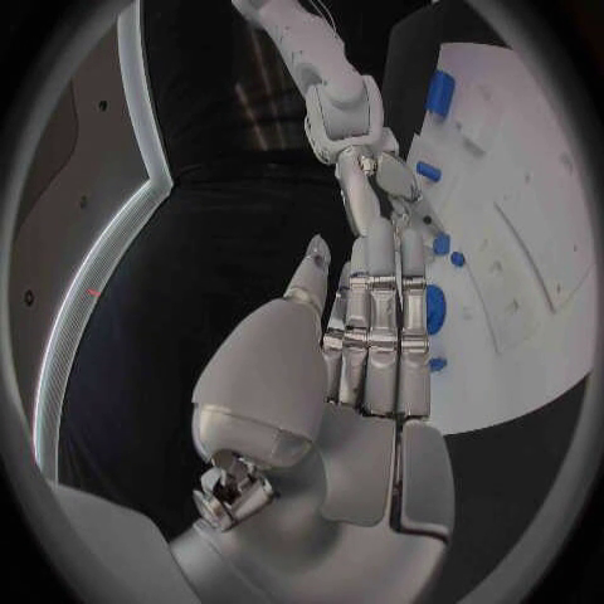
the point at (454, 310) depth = 0.177 meters
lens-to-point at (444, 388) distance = 0.177 meters
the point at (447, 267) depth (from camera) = 0.195 meters
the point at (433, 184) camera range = 0.203 meters
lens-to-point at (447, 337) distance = 0.187 meters
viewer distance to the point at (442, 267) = 0.206 meters
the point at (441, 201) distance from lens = 0.192 meters
